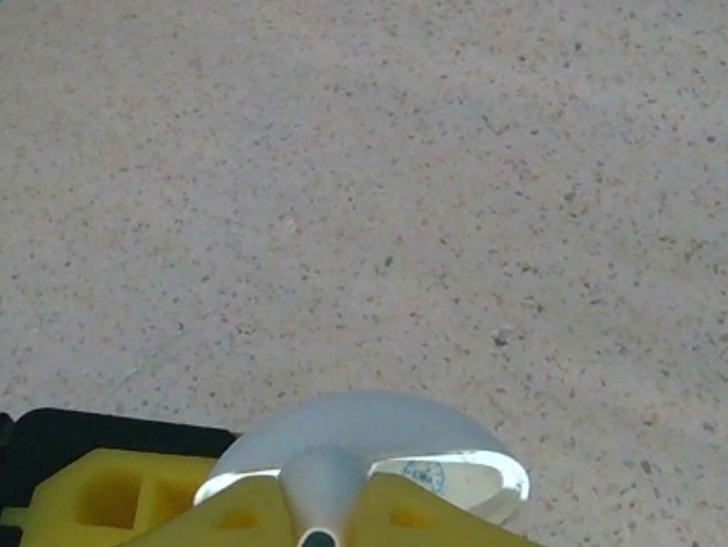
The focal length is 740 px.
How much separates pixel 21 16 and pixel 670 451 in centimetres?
51.0

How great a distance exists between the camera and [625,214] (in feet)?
1.054

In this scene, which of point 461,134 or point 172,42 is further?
point 172,42

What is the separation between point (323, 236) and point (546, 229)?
4.12 inches

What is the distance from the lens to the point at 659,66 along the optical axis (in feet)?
1.136

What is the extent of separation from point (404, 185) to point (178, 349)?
0.137 meters

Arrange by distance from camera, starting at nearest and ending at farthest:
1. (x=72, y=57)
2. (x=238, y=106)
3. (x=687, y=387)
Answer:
(x=687, y=387)
(x=238, y=106)
(x=72, y=57)

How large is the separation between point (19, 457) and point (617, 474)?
22.4 cm

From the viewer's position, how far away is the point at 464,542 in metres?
0.075

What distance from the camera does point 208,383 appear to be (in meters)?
0.345

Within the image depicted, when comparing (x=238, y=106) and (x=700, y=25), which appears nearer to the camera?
(x=700, y=25)

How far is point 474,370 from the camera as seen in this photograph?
0.311 meters

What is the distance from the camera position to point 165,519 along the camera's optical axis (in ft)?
0.384

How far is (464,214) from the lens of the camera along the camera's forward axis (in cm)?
34.4

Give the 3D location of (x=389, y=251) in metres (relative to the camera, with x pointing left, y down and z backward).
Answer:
(-0.011, -0.010, -0.347)

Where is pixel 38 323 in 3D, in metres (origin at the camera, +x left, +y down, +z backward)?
(0.178, 0.027, -0.393)

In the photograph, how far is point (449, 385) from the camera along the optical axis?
31.1 centimetres

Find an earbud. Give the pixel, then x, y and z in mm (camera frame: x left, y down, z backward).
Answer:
[315,512], at (6, 27, -85)
